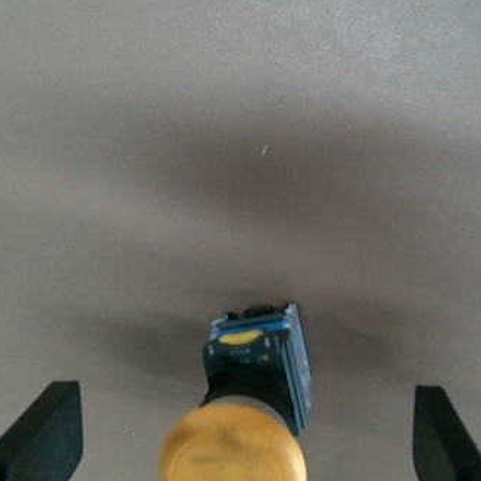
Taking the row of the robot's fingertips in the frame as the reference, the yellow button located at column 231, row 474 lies below it.
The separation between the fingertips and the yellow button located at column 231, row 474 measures 3cm.
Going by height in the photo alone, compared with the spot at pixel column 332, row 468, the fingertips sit higher.
